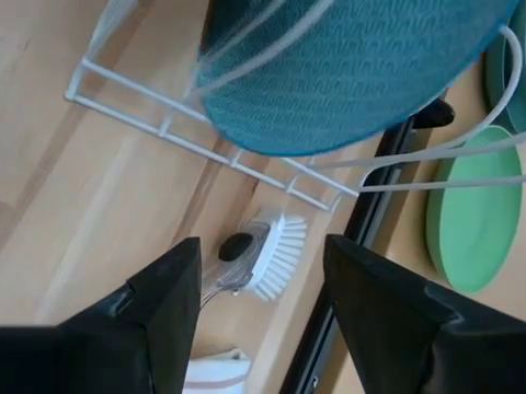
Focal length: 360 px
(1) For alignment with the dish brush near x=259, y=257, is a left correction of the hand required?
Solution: No.
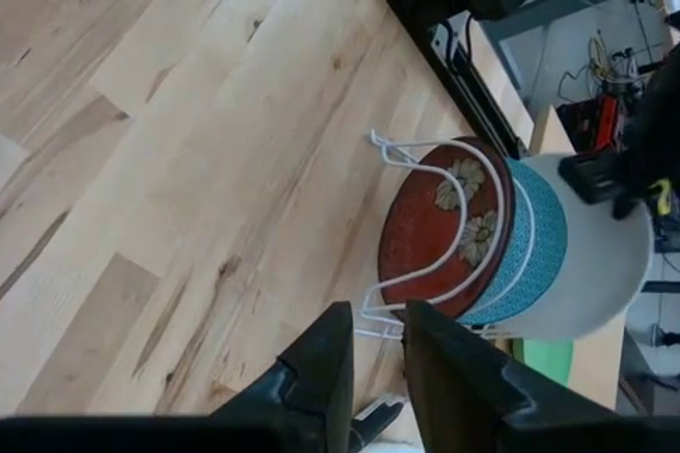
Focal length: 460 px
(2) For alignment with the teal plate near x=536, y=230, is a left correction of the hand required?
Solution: No.
